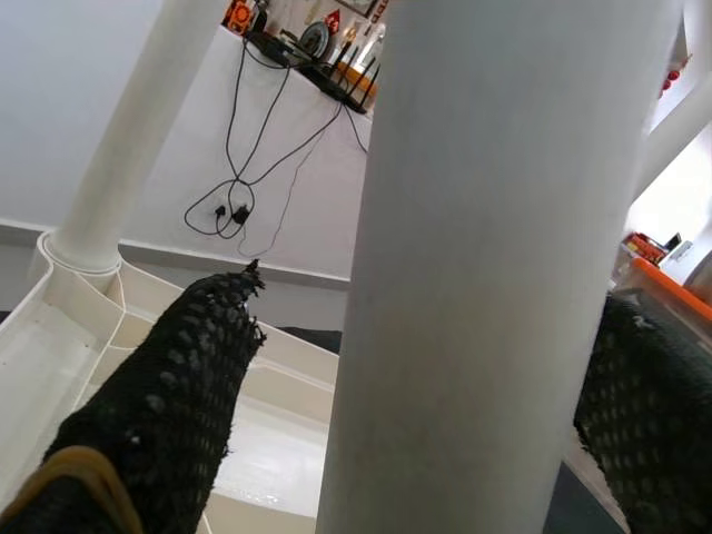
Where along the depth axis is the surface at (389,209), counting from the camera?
6.9 centimetres
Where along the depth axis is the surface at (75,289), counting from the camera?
32.7 centimetres
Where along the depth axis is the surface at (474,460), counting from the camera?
6.6 centimetres
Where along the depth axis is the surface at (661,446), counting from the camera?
6.4 centimetres
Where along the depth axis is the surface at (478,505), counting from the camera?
6.8 centimetres
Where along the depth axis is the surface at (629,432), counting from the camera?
6.9 centimetres
